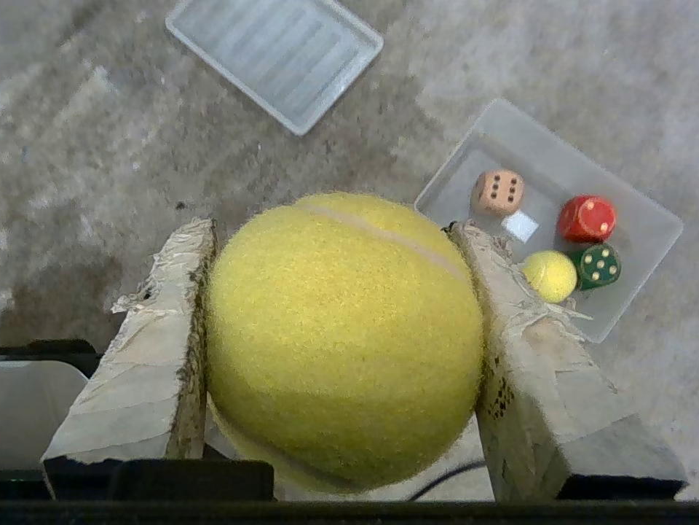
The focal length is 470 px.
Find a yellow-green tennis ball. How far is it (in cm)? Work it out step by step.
Pixel: (549, 270)
Edges: (535, 253), (568, 295)
Span in pixels = √((568 - 535)² + (295 - 253)²) = 53 px
Real span ≈ 6.1 cm
Distance = focal length · real span / span in pixels = 470 · 6.1 / 53 = 54.1 cm
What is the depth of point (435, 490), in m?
0.581
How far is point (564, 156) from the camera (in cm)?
56.1
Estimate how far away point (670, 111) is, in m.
0.613
